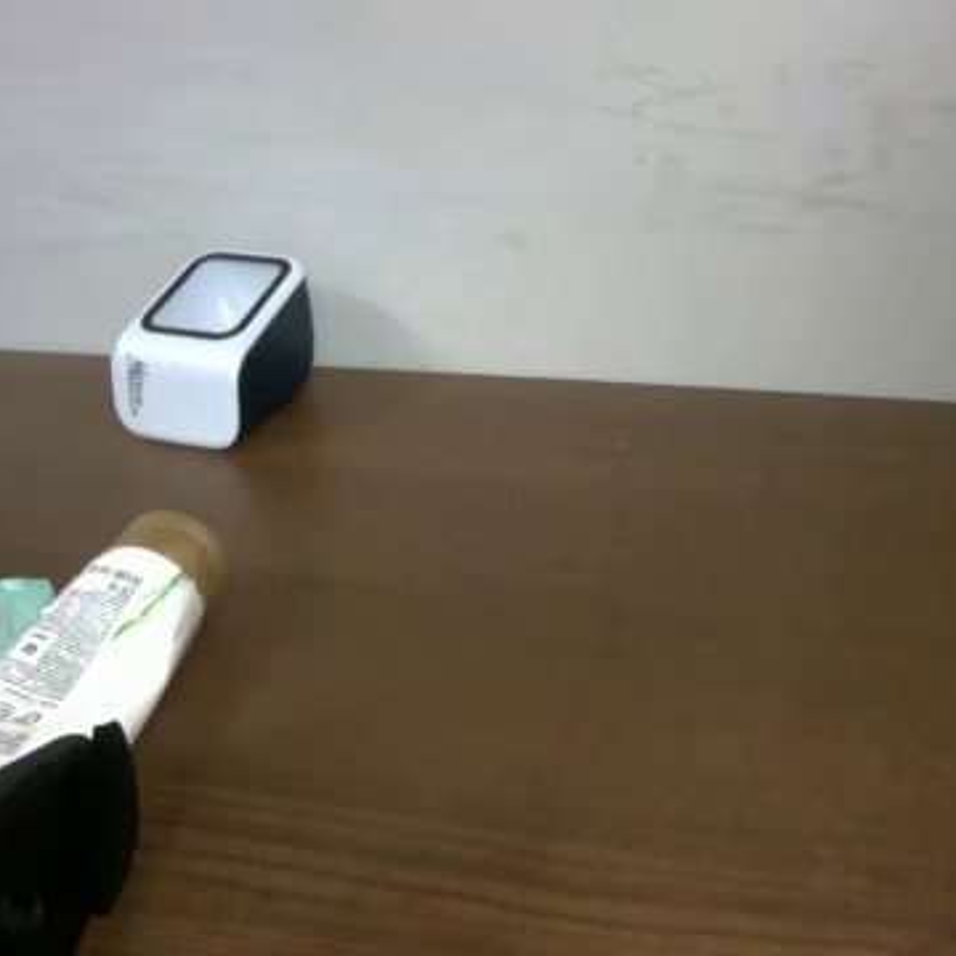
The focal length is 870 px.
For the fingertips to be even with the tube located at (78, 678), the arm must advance 17.1 centimetres.
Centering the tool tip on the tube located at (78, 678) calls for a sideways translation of 16.3 centimetres left.
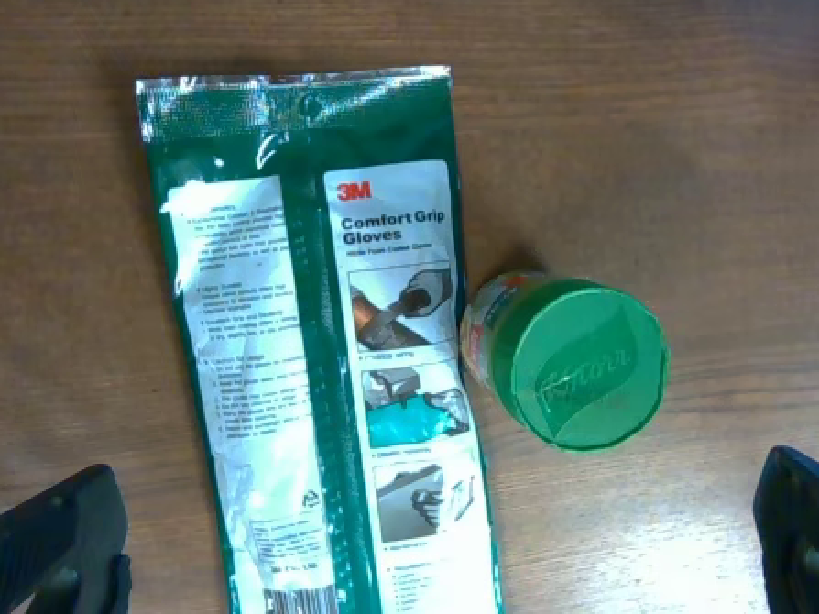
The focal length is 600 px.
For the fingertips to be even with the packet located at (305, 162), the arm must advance 19.9 centimetres.
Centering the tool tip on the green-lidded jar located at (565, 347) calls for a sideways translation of 5.3 centimetres right.
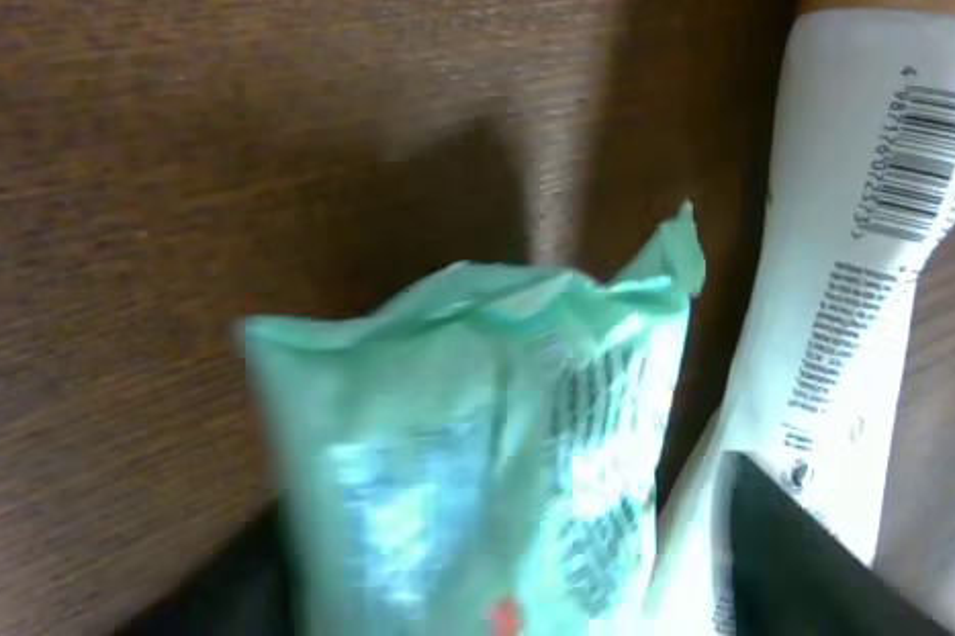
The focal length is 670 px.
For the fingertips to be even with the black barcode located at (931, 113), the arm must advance 4.4 centimetres.
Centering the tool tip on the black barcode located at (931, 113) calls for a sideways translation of 7.4 centimetres right.
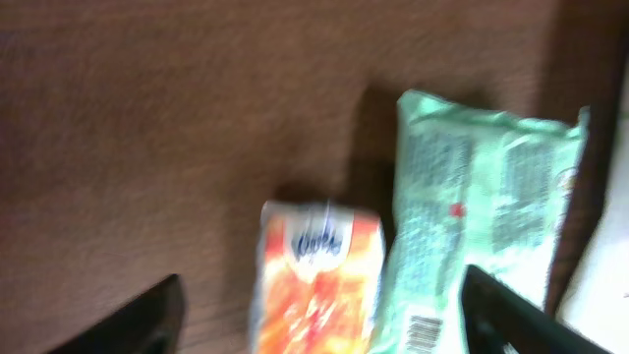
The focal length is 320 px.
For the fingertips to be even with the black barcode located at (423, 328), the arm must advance 2.2 centimetres.
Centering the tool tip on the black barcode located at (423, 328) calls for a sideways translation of 4.7 centimetres right.
